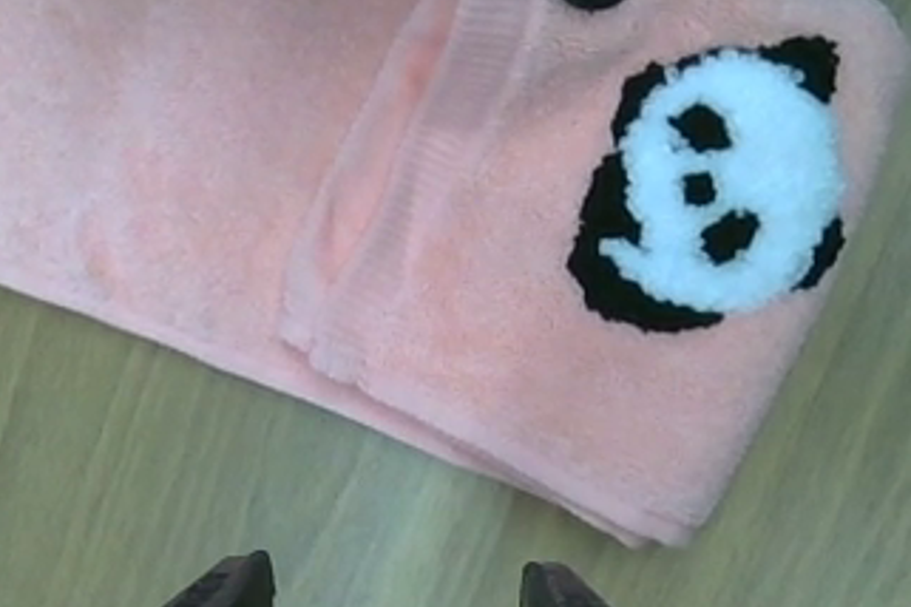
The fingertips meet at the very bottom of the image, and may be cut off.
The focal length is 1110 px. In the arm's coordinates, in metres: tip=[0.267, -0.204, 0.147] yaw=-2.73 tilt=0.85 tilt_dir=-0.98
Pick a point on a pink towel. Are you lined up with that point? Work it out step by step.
Pink towel: pixel (231, 95)
Where the gripper would land if lowered vertically: (517, 492)
Offset right in the image ≈ -0.072 m
Offset up in the image ≈ 0.101 m
Image right, in the arm's axes = (cos(yaw), sin(yaw)) = (cos(-2.73), sin(-2.73)) = (-0.916, -0.400)
Image up, in the arm's axes = (-sin(yaw), cos(yaw)) = (0.400, -0.916)
Move = offset right · image right + offset up · image up = -0.072 · (-0.916, -0.400) + 0.101 · (0.400, -0.916) = (0.106, -0.064) m
Target = tip + move = (0.267, -0.204) + (0.106, -0.064) = (0.373, -0.268) m
Distance to move = √(0.106² + (-0.064)²) = 0.124 m
Lined up (within 0.02 m)? 0.124 ≥ 0.02, so no
